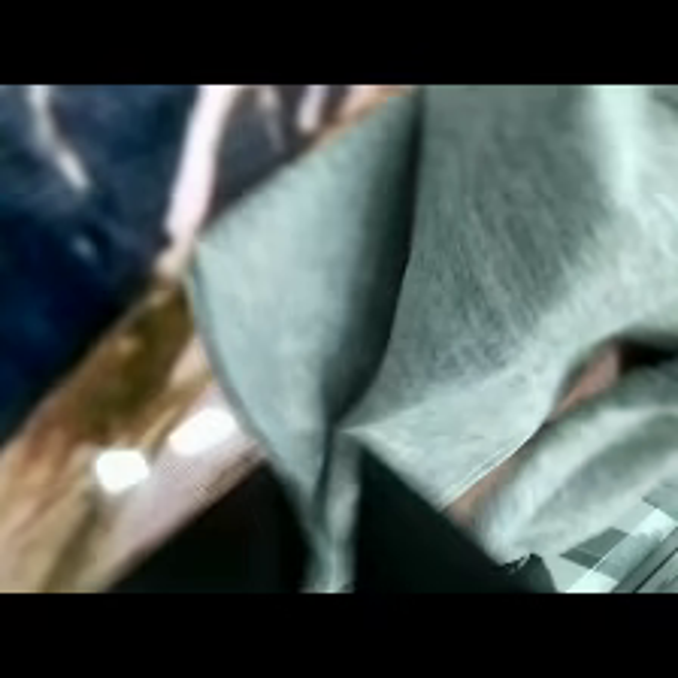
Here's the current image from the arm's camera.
- depth reading for the spot at (52, 337): 4.7in
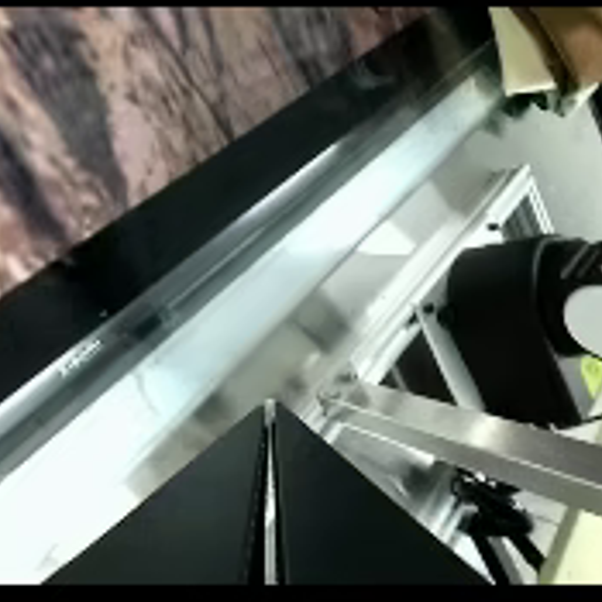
- depth reading for the spot at (304, 259): 20.9in
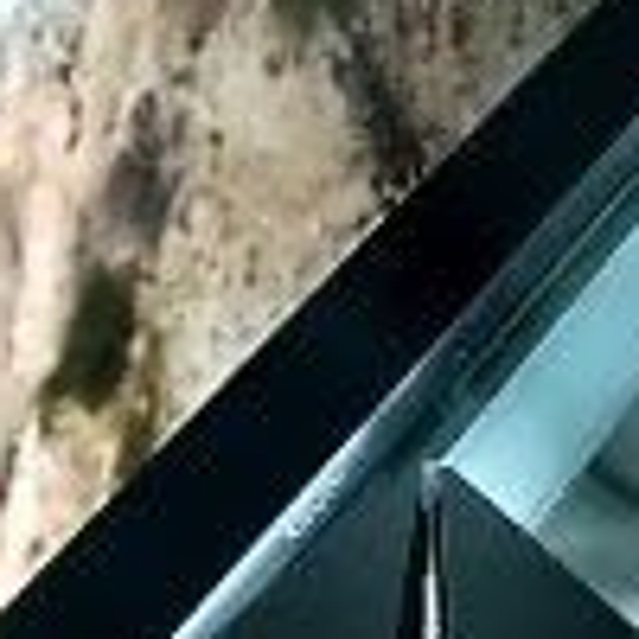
- depth reading for the spot at (246, 329): 18.6in
